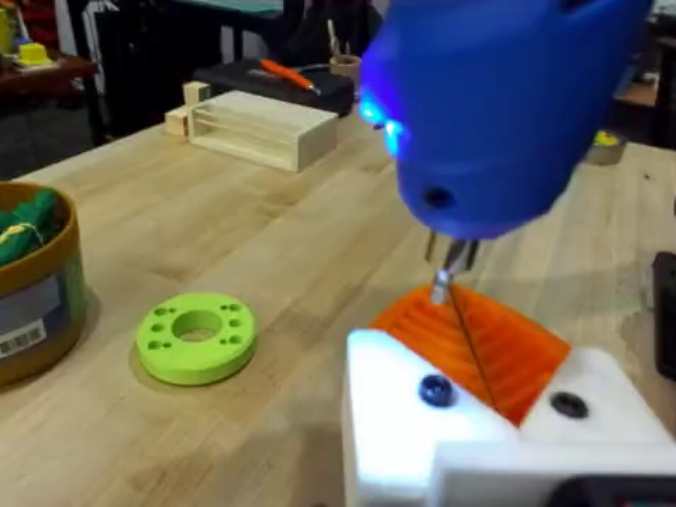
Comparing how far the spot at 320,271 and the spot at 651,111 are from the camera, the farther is the spot at 651,111.
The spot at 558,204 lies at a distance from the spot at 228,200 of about 40.8 centimeters.
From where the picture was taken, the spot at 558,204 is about 65.2 centimeters away.
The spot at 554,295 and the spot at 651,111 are 158.1 centimeters apart.
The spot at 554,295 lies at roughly 48.6 centimeters from the camera.
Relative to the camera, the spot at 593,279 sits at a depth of 51.5 centimeters.
